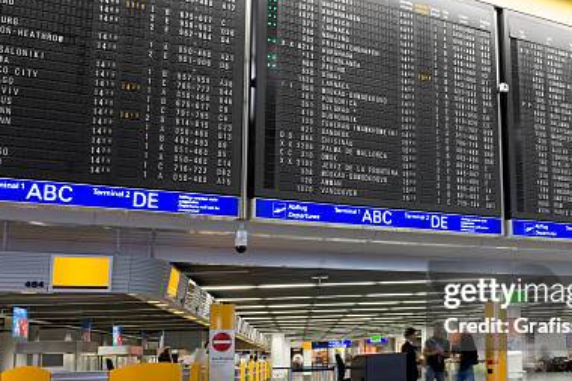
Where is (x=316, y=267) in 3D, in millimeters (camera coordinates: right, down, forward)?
(447, 1104, 10401)

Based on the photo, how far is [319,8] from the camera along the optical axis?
820 cm

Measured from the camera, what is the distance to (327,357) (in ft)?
169

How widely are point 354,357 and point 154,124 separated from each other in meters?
5.30

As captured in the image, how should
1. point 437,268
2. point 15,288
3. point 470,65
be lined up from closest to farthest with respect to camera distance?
point 15,288, point 470,65, point 437,268

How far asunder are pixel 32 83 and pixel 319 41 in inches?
120

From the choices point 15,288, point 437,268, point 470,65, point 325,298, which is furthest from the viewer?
point 325,298

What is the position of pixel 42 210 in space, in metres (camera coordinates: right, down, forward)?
(-2.45, 0.20, 7.55)

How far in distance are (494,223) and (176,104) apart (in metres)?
3.99

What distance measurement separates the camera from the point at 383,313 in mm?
23736

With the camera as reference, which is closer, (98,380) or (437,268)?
(98,380)

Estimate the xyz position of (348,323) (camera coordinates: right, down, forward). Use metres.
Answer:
(2.62, 5.56, 30.20)

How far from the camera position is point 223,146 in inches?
295

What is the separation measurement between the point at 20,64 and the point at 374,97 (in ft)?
12.2

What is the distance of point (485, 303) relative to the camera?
11737 mm

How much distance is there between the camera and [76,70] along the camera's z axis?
709 cm

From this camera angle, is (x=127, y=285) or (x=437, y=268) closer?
(x=127, y=285)

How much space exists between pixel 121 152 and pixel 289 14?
2.45 meters

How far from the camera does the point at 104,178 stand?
697cm

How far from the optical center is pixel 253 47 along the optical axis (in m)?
7.88

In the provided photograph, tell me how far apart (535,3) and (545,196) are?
2.76 meters

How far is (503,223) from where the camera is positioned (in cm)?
867

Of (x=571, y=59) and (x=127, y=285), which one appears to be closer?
(x=127, y=285)
